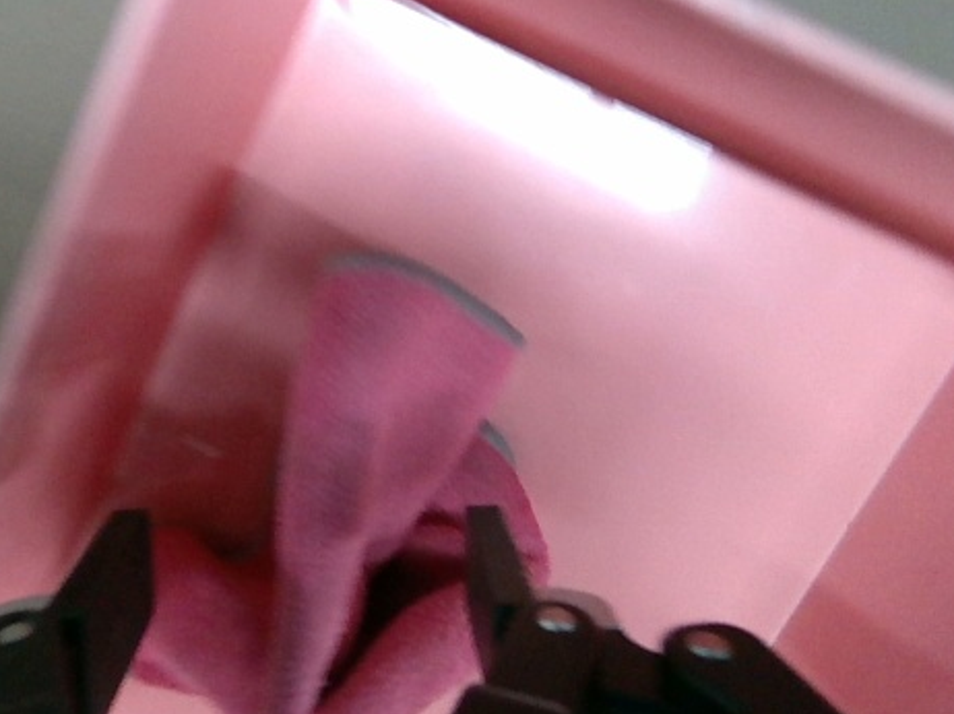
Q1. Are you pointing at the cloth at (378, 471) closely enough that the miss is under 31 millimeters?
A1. Yes

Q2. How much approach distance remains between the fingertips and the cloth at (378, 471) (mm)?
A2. Still 20 millimeters.

